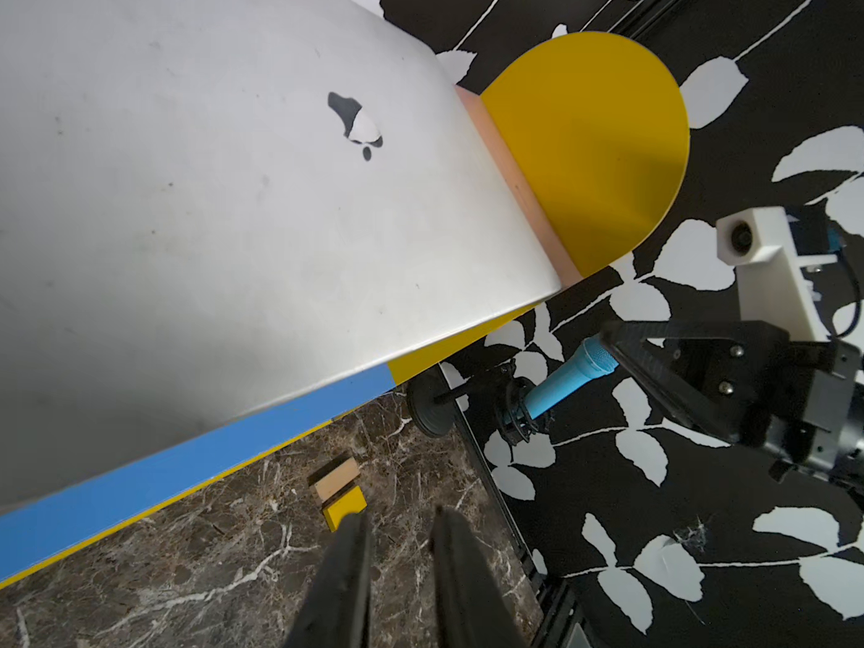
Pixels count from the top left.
Depth estimate for the laptop lid at column 140, row 191, please.
A. 23.6 centimeters
B. 11.2 centimeters

B. 11.2 centimeters

Calculate the gripper-frame translation, excluding approach, that aligns the gripper with the laptop lid at column 140, row 191.
A. left 7.1 centimeters; up 6.0 centimeters
B. left 7.1 centimeters; down 6.0 centimeters
C. right 7.1 centimeters; down 6.0 centimeters
D. right 7.1 centimeters; up 6.0 centimeters

A. left 7.1 centimeters; up 6.0 centimeters

